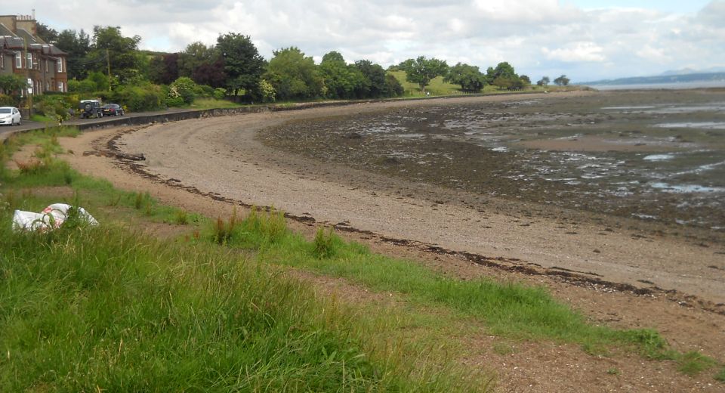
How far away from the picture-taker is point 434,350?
555 cm

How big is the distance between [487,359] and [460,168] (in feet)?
70.0

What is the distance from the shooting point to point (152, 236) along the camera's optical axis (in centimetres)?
833

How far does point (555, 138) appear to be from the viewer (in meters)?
40.9

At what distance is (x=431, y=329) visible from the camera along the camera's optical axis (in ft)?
24.7

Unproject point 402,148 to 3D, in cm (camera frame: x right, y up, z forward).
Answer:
(229, 276, 3672)

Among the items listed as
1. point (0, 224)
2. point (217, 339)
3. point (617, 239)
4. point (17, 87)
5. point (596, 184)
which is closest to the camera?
point (217, 339)

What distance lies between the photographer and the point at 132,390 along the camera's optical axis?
3850mm

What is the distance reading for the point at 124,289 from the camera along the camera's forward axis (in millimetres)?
5277

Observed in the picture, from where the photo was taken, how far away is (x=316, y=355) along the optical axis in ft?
14.4

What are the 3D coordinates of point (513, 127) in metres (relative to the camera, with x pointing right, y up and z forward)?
(12.00, 5.50, 50.72)

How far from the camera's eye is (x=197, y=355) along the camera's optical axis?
4.24m

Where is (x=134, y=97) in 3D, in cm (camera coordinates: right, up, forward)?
(-2214, 962, 6172)

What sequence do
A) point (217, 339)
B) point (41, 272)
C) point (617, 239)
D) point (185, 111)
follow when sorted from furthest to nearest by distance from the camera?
point (185, 111) → point (617, 239) → point (41, 272) → point (217, 339)

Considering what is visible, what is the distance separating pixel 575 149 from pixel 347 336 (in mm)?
32713

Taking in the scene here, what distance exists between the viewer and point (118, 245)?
20.9 feet

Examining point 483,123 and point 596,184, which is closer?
point 596,184

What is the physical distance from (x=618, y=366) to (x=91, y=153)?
27.6 metres

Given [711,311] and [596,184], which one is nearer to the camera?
[711,311]

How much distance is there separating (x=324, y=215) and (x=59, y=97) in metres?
45.2

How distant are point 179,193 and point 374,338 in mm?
16854

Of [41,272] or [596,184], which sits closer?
[41,272]

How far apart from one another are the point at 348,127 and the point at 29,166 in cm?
3597
